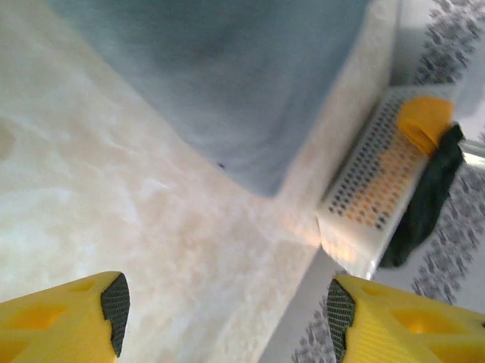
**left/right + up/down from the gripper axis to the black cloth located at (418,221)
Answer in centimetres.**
26.0 centimetres right and 17.1 centimetres down

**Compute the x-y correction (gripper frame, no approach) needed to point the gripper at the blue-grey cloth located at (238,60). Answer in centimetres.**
0.4 centimetres right and 5.7 centimetres up

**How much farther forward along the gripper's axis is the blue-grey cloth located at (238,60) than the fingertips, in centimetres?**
around 6.9 centimetres

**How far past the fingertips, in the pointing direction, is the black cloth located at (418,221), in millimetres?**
around 284 millimetres

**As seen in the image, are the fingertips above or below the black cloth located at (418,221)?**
below

